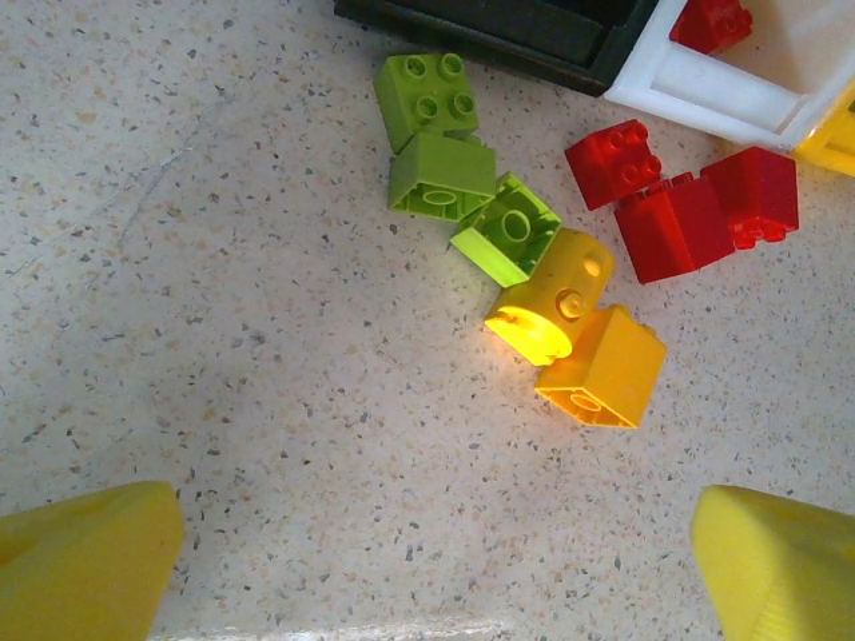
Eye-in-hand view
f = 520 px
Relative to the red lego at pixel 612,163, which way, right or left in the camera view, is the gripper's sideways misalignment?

left

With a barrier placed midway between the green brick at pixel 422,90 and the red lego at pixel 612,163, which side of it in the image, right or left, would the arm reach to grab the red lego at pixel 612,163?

right

